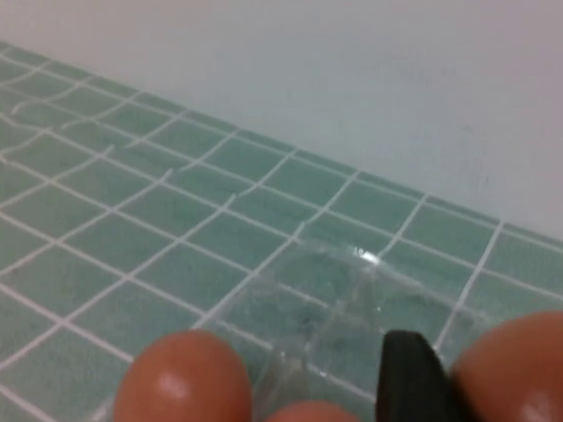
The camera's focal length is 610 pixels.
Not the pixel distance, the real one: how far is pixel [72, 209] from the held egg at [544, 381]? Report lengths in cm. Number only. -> 28.8
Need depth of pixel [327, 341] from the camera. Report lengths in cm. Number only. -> 27.2
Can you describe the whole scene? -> A green tiled surface with pale grout lines stretches back to a plain whitish wall. In the foreground are a clear plastic container and several rounded, reddish-brown objects that look like eggs, partly cut off by the edge of the picture. A dark gripper finger reaches in beside the one on the right.
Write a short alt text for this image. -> Reddish-brown egg-like objects and a clear plastic container on green tiles, with a black gripper finger.
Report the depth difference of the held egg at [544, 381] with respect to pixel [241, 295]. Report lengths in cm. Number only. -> -18.9
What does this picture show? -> It shows smooth, rounded reddish-brown objects that look like eggs, along with a clear plastic container and a black gripper finger, on a green tiled surface.
